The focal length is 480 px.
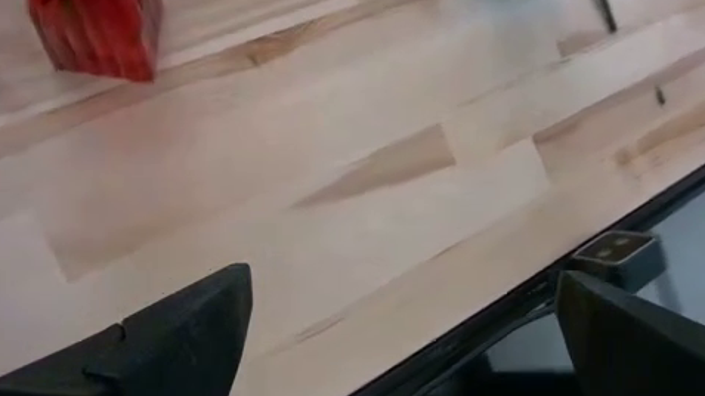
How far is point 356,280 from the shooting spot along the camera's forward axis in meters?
0.31

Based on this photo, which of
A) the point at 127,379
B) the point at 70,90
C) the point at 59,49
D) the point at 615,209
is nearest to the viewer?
the point at 127,379

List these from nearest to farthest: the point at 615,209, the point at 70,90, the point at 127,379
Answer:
the point at 127,379
the point at 70,90
the point at 615,209

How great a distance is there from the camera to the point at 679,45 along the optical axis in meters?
0.42

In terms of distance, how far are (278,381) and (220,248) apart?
89 mm

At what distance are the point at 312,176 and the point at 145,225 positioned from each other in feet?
0.34

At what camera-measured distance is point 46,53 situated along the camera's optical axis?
0.26 metres

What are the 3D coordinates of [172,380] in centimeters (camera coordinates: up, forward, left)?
(-2.7, 7.0, 2.6)

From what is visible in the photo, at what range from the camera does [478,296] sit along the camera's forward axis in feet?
1.12

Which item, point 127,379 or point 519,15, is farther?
point 519,15

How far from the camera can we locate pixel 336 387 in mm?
305

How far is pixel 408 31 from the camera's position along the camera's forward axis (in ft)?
1.10

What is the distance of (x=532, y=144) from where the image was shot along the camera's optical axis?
36.3 centimetres

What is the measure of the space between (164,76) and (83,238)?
103mm

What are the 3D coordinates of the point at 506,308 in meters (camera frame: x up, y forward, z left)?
(-0.082, 0.349, -0.114)

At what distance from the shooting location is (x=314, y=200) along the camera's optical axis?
0.31 meters

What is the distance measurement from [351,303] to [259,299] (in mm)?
59

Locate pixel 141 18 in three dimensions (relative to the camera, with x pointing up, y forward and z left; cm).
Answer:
(8.4, 22.7, 9.8)

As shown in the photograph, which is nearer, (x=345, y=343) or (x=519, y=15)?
(x=345, y=343)

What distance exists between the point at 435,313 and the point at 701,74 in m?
0.34

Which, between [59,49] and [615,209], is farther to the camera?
[615,209]

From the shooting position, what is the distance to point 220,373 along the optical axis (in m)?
0.09

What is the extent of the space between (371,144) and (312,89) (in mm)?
52
